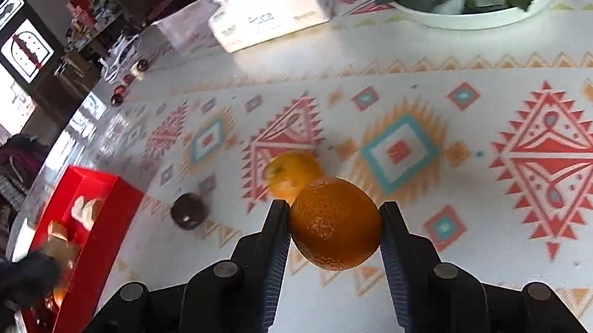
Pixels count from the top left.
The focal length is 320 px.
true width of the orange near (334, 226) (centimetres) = 3
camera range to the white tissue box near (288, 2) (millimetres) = 308
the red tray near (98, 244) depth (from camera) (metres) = 0.22
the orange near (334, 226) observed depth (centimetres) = 10
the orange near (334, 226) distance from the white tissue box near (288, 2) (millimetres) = 266
